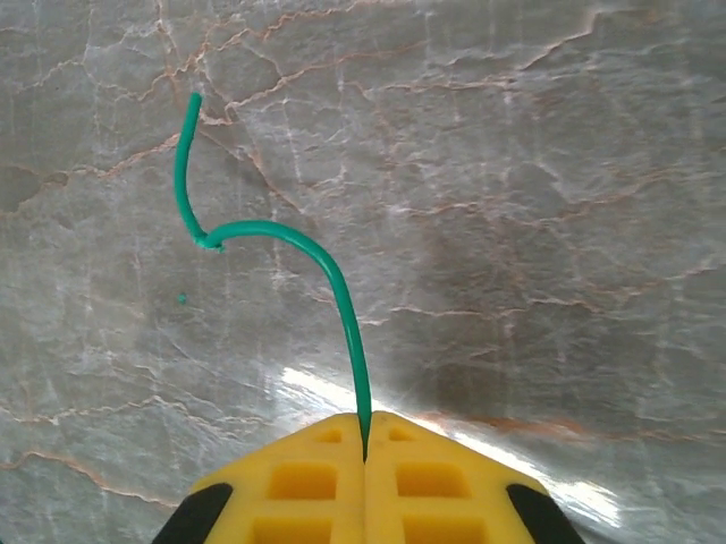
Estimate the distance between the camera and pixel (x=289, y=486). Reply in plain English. From where the picture was taken, pixel (x=289, y=486) is about 2.8 inches away.
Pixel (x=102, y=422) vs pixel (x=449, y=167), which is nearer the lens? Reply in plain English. Pixel (x=102, y=422) and pixel (x=449, y=167) differ in depth, and the closer of them is pixel (x=449, y=167).
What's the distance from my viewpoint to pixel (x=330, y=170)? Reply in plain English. The camera depth at pixel (x=330, y=170) is 4.7 inches.
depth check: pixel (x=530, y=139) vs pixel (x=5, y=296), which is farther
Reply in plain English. Comparing pixel (x=5, y=296) and pixel (x=530, y=139), the more distant object is pixel (x=5, y=296).
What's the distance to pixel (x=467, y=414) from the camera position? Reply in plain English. The distance from the camera to pixel (x=467, y=414) is 4.5 inches.
